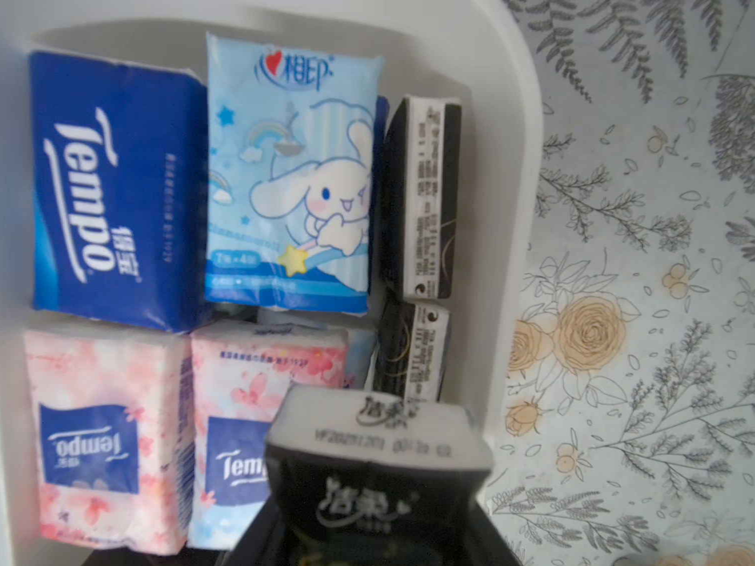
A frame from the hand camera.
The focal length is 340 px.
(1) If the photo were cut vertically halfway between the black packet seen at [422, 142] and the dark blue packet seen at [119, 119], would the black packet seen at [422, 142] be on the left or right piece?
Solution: right
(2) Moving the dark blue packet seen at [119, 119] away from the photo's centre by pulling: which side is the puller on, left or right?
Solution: left
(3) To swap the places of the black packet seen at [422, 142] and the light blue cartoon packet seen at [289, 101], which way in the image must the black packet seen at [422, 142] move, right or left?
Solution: left
